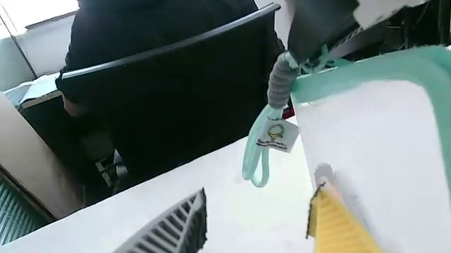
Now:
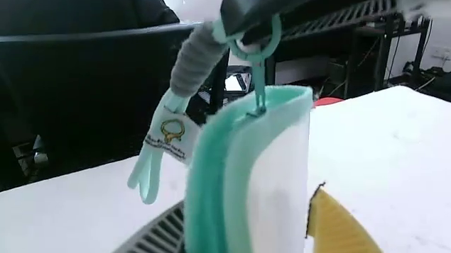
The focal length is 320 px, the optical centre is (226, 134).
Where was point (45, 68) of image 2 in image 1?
[118, 90]
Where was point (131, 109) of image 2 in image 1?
[194, 114]
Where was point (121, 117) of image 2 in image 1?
[187, 123]
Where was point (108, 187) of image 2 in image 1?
[185, 187]
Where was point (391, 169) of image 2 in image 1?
out of view
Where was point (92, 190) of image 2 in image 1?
[173, 192]
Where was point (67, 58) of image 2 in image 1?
[134, 78]
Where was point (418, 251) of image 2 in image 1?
out of view
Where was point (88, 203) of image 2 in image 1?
[171, 203]
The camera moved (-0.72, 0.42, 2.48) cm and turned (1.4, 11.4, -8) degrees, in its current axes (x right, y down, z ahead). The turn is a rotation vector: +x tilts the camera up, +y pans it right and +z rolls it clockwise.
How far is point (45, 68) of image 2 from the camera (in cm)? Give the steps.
Match in image 1: (118, 90)
Lens distortion: small
With the camera's turn undone = (118, 90) rotated by (-1.4, -11.4, 8) degrees = (49, 74)
Disparity in y = 74 - 68 = 6 px, too small to triangulate
Depth: about 57.9 cm
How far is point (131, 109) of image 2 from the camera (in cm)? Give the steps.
Match in image 1: (194, 114)
Lens distortion: small
With the camera's turn undone = (194, 114) rotated by (-1.4, -11.4, 8) degrees = (131, 112)
Disparity in y = 112 - 109 = 3 px, too small to triangulate
Depth: about 70.7 cm
